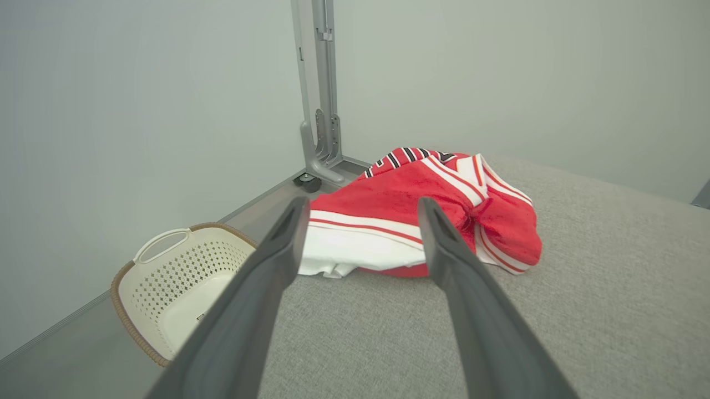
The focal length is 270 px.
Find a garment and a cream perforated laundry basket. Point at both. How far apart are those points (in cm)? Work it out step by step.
Garment: at (363, 234), depth ≈ 24.4 cm
Cream perforated laundry basket: at (168, 286), depth ≈ 58.6 cm
Gap in the image plane ≈ 45.7 cm
Depth gap = 58.6 - 24.4 = 34.2 cm
Distance = √(gap in the image plane² + depth gap²) = √(45.7² + 34.2²) = 57.1 cm
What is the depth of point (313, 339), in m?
0.207
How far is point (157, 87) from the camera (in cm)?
51.5
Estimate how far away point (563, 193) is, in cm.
34.2
